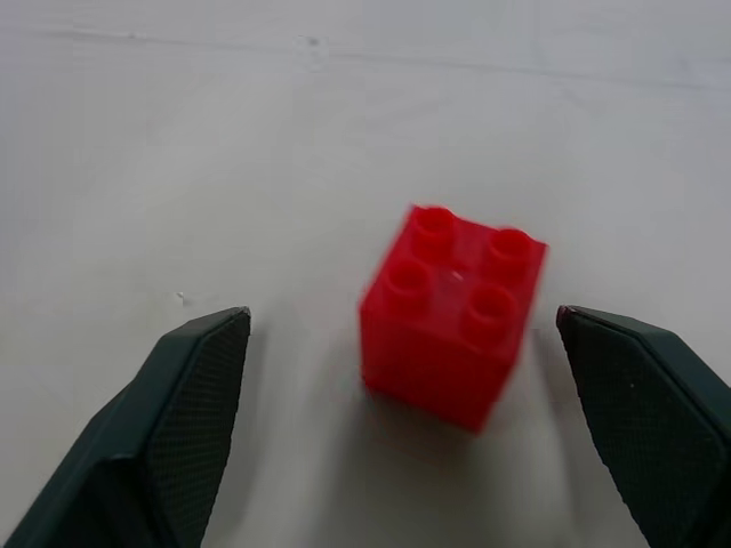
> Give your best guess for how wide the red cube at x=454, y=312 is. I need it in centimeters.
Maybe 3.0 centimeters.
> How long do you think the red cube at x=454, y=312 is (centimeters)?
I'd guess 4.3 centimeters.
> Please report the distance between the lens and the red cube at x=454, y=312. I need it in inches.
Somewhere near 3.3 inches.
